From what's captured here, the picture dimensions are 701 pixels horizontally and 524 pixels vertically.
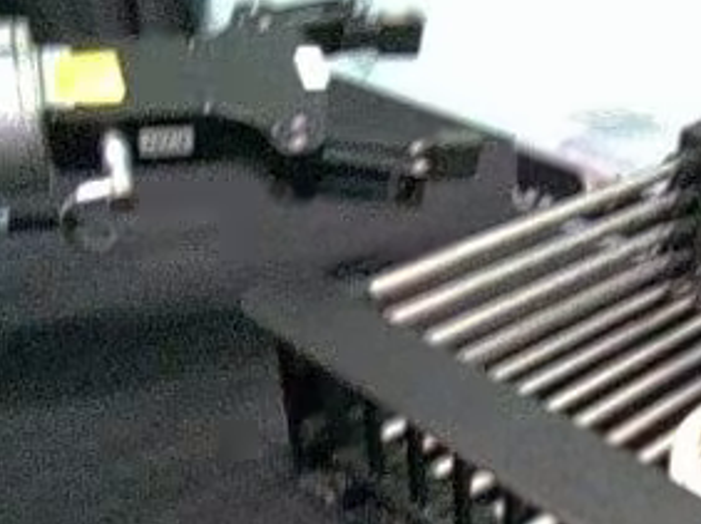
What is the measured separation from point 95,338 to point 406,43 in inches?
8.19

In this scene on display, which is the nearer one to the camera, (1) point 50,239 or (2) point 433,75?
(1) point 50,239

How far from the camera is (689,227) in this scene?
45.5 cm

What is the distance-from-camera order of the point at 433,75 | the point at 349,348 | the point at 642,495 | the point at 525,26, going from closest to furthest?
the point at 642,495, the point at 349,348, the point at 525,26, the point at 433,75

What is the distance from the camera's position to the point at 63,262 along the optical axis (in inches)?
23.14

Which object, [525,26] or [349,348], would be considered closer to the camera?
[349,348]

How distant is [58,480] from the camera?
0.394m

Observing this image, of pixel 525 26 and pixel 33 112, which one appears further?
pixel 525 26

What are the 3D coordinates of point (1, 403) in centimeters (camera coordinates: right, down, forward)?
(-15.1, 6.3, 45.0)

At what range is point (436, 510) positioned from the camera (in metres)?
0.319

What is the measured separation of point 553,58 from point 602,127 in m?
0.129

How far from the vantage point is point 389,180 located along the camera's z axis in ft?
1.189

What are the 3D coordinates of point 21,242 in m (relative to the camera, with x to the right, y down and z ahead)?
(-0.192, -0.009, 0.620)

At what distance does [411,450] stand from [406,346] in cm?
4.4

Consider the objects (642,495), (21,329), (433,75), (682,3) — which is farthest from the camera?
(433,75)

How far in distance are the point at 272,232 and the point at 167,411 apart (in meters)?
0.190

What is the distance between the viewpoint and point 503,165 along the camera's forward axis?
672 mm

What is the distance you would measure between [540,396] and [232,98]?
0.543 feet

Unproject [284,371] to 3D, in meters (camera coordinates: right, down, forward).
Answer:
(-0.023, 0.040, 0.357)

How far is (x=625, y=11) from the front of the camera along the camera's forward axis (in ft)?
2.021

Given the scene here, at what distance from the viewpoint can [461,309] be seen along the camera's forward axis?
38.7cm

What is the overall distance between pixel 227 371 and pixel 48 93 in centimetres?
15.2

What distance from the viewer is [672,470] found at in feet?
1.071
